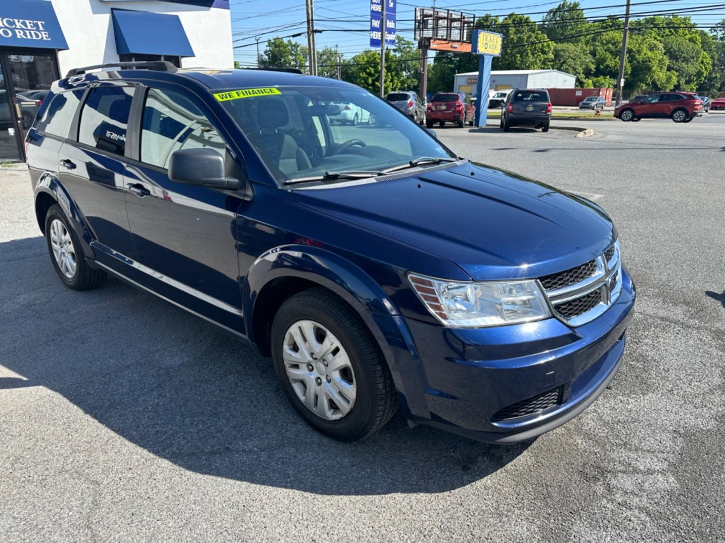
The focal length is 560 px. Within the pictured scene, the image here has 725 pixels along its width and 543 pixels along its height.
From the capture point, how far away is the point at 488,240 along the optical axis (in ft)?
8.21

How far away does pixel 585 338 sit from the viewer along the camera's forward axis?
247 centimetres

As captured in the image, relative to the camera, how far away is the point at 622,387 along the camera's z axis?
3.40 m

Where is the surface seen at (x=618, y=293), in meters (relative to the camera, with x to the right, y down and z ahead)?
(1.32, 0.11, 2.89)

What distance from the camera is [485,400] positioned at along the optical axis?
233 cm

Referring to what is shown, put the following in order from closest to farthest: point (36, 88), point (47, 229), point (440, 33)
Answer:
point (47, 229)
point (36, 88)
point (440, 33)

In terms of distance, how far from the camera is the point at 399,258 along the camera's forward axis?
2387 millimetres

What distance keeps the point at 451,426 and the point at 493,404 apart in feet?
0.75

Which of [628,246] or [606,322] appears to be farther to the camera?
[628,246]

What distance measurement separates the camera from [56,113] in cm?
482

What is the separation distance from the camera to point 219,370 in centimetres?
362

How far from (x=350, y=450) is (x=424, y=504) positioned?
505mm

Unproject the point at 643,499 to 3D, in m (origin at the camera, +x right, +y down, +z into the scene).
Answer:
(1.25, 1.02, 2.48)

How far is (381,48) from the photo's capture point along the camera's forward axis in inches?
1094

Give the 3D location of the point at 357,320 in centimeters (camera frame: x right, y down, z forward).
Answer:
(-2, 22, 255)

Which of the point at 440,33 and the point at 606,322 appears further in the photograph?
the point at 440,33

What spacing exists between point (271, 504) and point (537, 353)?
1.34 meters

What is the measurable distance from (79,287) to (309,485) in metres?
3.33

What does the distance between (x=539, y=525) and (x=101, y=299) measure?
3.98m

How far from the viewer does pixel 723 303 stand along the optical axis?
4594mm

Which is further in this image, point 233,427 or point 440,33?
point 440,33

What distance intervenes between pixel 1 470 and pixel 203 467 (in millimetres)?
976

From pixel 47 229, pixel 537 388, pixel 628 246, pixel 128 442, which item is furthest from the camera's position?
pixel 628 246
